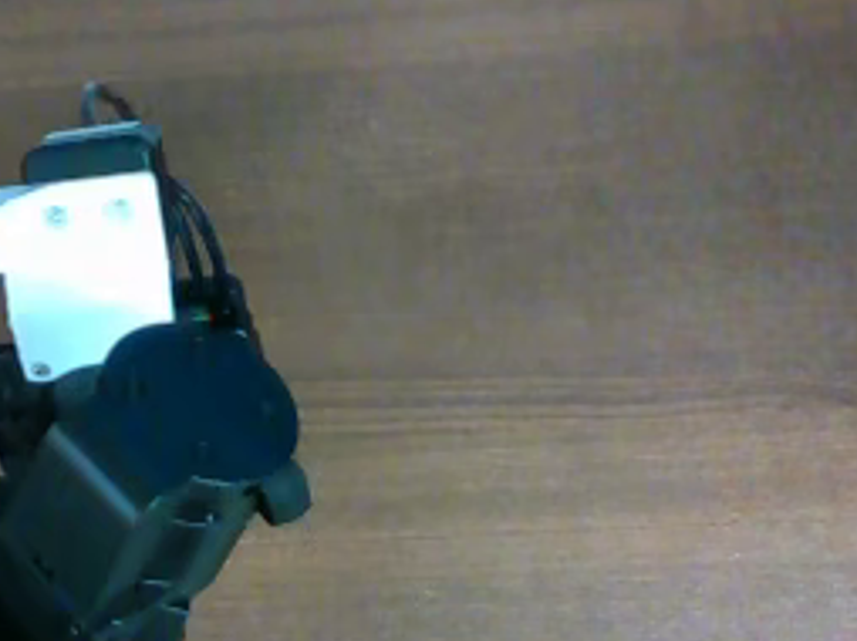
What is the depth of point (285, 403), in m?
0.42
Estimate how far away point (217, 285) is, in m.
0.52
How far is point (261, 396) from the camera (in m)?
0.42
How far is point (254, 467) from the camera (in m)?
0.40
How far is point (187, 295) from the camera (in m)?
0.52
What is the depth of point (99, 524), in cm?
38.9
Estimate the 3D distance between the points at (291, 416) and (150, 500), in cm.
5.6
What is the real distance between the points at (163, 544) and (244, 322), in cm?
11.7
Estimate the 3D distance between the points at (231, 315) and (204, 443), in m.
0.12
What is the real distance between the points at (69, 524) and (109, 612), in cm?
4.5
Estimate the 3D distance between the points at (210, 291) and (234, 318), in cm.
1.5
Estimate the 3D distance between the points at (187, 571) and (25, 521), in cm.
4.7
